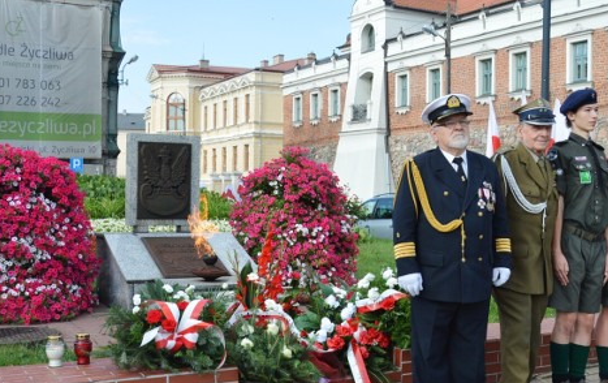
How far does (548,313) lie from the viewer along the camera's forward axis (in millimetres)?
8193

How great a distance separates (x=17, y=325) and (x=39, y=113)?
24175mm

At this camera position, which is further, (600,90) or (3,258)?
(600,90)

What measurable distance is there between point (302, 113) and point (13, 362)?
4659 cm

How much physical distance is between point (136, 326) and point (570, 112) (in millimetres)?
3204

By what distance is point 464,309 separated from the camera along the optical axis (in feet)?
16.1

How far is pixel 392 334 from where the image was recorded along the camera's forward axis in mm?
5735

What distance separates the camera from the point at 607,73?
30109 mm

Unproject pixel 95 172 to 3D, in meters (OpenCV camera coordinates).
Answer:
(-7.91, -0.72, 31.27)

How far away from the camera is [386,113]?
43031 millimetres

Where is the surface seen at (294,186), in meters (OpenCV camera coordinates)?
(-0.10, -0.05, 8.93)

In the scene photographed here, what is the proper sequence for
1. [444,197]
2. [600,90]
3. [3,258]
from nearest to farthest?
1. [444,197]
2. [3,258]
3. [600,90]

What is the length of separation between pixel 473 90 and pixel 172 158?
95.8 ft

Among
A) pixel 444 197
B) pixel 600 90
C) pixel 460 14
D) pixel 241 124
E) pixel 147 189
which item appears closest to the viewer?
pixel 444 197

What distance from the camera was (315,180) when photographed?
354 inches

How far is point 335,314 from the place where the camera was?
574 cm

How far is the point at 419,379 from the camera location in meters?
4.88

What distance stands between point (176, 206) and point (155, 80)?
6878 cm

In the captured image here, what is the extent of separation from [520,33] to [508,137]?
4488mm

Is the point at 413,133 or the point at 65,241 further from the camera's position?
the point at 413,133

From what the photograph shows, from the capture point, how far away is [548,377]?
20.6 ft

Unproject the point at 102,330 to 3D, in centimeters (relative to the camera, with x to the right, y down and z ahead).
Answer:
(-171, 118, 698)

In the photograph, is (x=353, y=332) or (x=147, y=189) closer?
(x=353, y=332)
